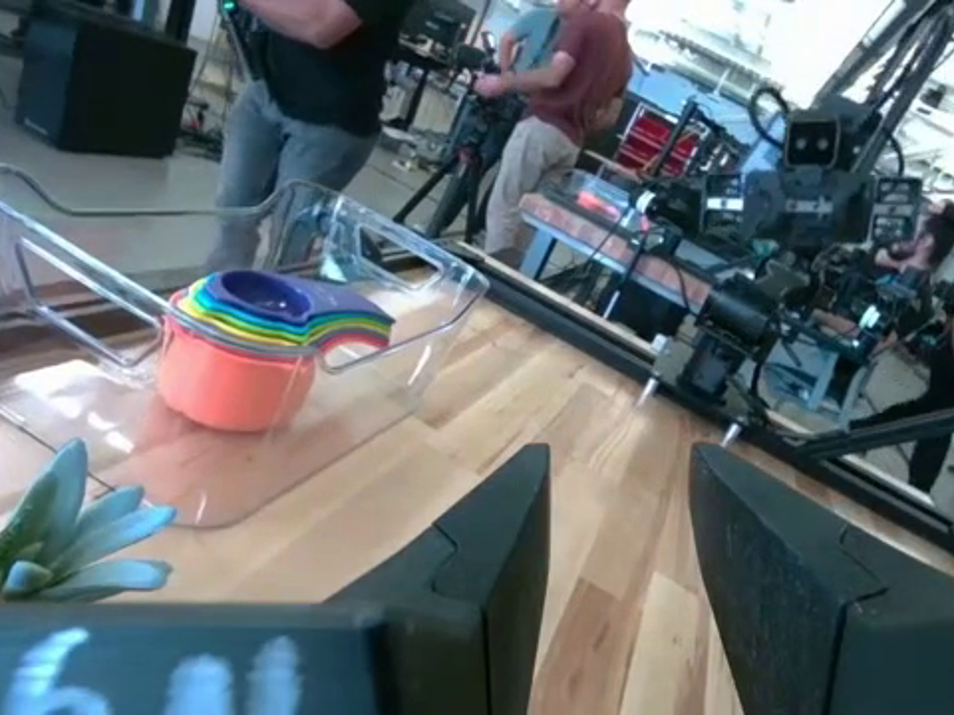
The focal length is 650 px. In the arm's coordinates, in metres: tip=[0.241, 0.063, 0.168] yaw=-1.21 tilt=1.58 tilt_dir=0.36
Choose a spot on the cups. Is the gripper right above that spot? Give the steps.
Cups: pixel (255, 342)
Going straight down, the gripper lands: below the image
Gap right in the image ≈ -0.138 m
Gap up in the image ≈ 0.223 m
Image right, in the arm's axes = (cos(yaw), sin(yaw)) = (cos(-1.21), sin(-1.21)) = (0.353, -0.936)
Image up, in the arm's axes = (-sin(yaw), cos(yaw)) = (0.936, 0.353)
Move = gap right × image right + gap up × image up = -0.138 × (0.353, -0.936) + 0.223 × (0.936, 0.353) = (0.160, 0.208) m
Target = tip + move = (0.241, 0.063) + (0.160, 0.208) = (0.401, 0.271) m
Length of the move = √(0.160² + 0.208²) = 0.262 m
Lined up (within 0.02 m)? 0.262 ≥ 0.02, so no
